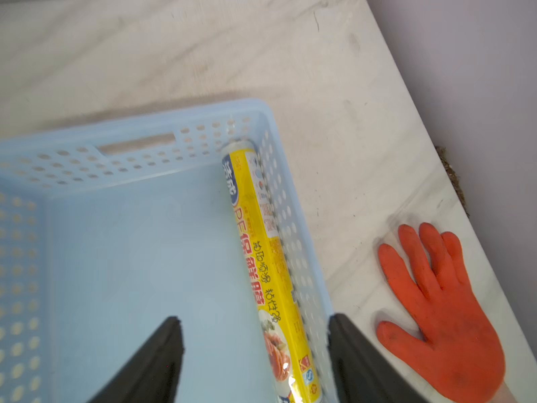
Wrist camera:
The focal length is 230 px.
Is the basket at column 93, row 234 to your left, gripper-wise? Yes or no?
yes
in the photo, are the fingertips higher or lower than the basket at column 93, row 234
lower
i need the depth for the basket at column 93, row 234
~24.0cm
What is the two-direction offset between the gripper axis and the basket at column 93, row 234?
left by 17.3cm / down by 5.1cm
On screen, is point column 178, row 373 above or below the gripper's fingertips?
below
